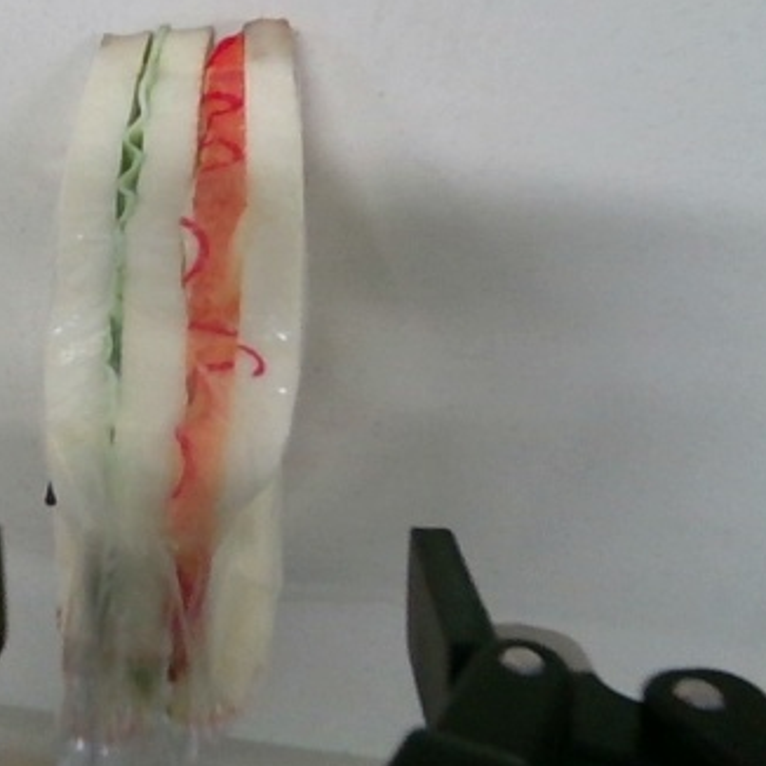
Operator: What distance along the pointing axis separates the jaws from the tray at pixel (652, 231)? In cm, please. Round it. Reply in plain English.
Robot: It's 8 cm.
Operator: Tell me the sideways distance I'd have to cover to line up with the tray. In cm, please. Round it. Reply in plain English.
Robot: Probably 11 cm right.
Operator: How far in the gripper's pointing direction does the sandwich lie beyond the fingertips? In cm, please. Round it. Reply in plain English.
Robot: Estimated 1 cm.
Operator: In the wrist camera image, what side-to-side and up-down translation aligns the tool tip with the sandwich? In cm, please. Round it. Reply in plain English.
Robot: It needs 1 cm left and 3 cm up.
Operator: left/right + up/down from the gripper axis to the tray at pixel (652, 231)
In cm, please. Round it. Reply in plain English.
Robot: Move the gripper 11 cm right and 5 cm up.
